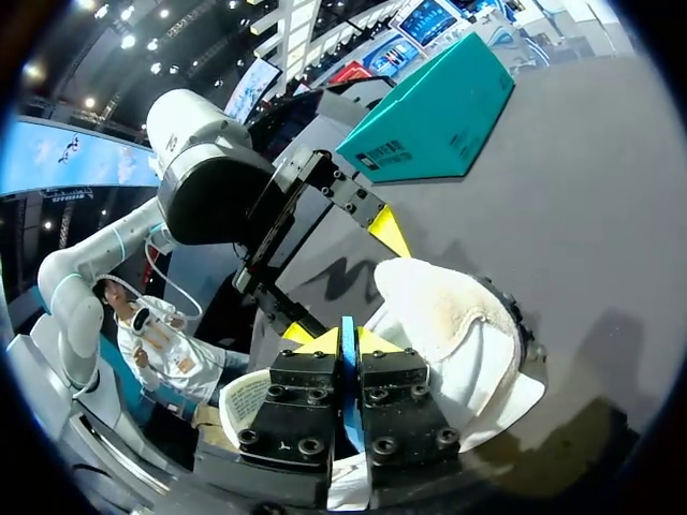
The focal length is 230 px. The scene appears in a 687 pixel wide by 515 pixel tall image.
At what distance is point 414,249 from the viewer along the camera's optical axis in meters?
0.287

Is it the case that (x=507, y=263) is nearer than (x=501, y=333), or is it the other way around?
(x=501, y=333)

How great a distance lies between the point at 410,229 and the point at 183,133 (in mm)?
312

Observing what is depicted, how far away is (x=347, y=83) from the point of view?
2243 mm

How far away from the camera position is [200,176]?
105mm

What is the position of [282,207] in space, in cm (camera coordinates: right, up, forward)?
(-4.9, 3.0, 16.4)

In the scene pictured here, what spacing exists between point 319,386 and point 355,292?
0.272m

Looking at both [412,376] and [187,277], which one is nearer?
[412,376]

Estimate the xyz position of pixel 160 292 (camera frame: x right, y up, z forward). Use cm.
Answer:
(-251.5, -60.1, 223.5)

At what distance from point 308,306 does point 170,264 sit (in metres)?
2.656

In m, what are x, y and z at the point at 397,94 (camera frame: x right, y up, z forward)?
(0.148, 0.462, 0.567)

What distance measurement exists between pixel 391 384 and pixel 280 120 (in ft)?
9.037

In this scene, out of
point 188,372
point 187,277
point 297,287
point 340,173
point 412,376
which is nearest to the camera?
point 412,376

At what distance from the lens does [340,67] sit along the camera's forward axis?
5443mm

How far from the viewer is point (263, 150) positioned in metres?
2.306

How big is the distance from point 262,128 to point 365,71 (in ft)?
18.498

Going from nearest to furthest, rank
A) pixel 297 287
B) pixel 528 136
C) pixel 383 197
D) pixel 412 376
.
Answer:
pixel 412 376, pixel 528 136, pixel 383 197, pixel 297 287

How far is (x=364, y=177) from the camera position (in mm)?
755

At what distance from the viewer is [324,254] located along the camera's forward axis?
57.7 cm

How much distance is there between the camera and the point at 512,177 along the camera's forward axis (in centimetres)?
20.3

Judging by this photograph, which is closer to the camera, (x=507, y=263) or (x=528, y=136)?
(x=507, y=263)

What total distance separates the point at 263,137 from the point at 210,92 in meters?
4.844

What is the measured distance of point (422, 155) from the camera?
315 millimetres
